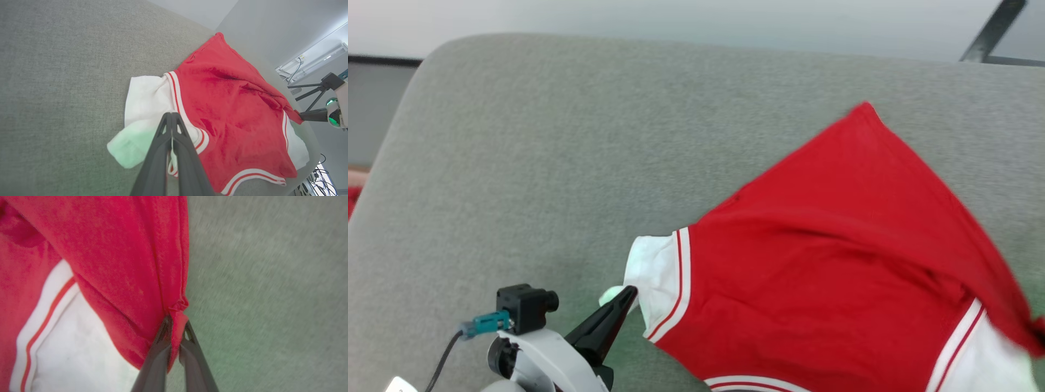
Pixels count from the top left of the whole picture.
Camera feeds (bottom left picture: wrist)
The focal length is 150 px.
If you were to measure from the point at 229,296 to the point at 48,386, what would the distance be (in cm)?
16.6

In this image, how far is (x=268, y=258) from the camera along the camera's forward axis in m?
0.101

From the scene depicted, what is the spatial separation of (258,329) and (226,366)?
1.49 inches

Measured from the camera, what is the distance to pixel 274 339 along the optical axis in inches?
4.48

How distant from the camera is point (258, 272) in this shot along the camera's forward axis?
0.103 metres

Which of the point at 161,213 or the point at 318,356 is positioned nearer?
the point at 161,213

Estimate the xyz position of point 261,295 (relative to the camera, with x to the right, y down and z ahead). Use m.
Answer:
(0.061, 0.001, 0.107)

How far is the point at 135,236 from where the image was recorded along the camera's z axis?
0.093 metres

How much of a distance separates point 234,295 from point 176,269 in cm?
4.5

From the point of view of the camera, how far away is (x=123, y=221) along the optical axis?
0.300 ft

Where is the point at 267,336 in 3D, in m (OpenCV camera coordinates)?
(0.069, 0.031, 0.113)

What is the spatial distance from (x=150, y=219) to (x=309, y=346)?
0.145 m

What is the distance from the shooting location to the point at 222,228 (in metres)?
0.098

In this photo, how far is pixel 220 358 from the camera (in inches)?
4.69

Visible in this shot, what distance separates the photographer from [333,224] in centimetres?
9.6
